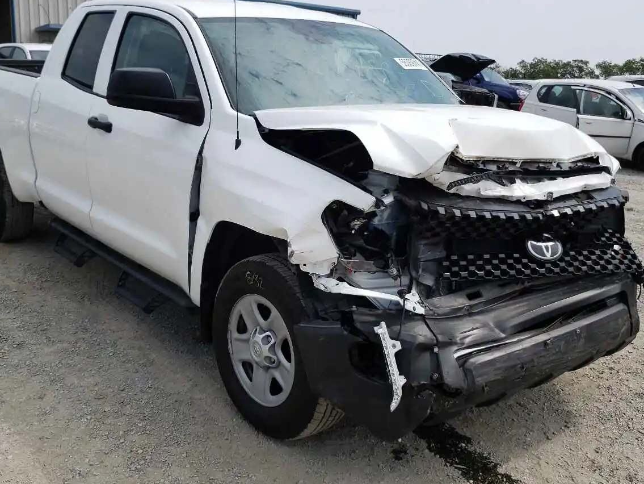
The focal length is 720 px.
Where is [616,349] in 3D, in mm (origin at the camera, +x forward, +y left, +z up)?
(3435, -1366, -500)

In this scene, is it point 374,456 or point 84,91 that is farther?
point 84,91

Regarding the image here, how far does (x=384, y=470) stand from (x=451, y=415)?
497mm

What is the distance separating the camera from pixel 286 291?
2.97 metres

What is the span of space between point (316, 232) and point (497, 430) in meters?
1.44

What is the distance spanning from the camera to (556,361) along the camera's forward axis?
3.04 meters

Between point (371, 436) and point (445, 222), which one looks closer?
point (445, 222)

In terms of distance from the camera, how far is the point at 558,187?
315 centimetres

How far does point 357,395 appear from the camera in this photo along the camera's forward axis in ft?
9.15

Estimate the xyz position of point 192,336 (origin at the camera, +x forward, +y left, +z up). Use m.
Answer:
(4.39, 0.80, -0.58)

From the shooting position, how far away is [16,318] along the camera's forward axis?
4587 mm

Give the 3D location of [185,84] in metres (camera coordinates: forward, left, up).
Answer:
(3.79, 0.72, 0.84)

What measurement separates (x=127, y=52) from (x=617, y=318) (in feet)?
10.1

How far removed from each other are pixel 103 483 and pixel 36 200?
2982mm

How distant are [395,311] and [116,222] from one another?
2.09m

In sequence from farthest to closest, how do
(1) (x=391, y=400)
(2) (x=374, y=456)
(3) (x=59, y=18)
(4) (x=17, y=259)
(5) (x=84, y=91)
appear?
(3) (x=59, y=18) → (4) (x=17, y=259) → (5) (x=84, y=91) → (2) (x=374, y=456) → (1) (x=391, y=400)

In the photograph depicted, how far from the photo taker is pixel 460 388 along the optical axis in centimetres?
272

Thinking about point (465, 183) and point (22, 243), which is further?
point (22, 243)

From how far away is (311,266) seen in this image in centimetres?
286

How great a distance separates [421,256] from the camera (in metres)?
2.91

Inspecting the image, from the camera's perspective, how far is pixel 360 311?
110 inches

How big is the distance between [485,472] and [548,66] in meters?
47.6

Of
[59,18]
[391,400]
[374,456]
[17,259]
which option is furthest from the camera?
[59,18]
